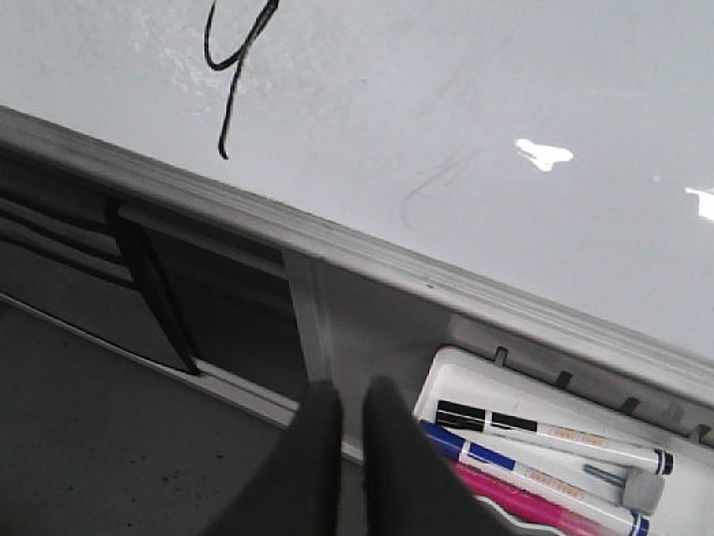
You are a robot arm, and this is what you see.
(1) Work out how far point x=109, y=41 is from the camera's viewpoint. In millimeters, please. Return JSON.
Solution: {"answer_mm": 348}
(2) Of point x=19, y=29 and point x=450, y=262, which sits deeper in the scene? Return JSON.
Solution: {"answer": "point x=19, y=29"}
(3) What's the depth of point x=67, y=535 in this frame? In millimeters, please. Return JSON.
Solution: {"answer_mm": 1086}
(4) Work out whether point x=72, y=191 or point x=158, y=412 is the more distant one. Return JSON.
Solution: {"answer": "point x=158, y=412"}
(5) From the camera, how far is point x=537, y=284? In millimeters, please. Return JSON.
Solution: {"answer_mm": 298}
